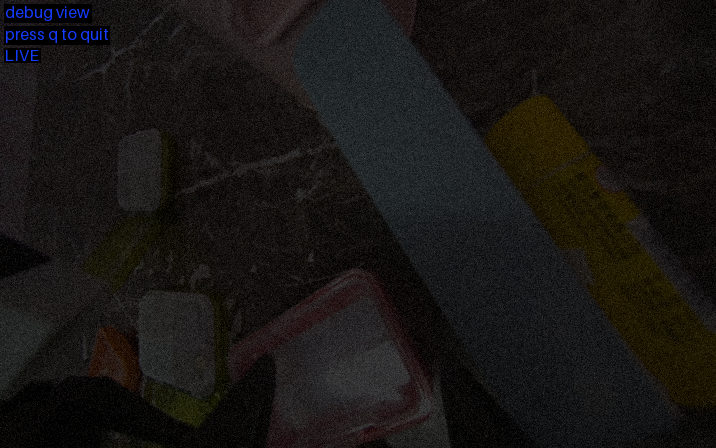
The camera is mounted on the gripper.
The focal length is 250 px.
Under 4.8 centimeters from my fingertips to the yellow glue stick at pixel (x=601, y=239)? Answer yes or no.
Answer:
no
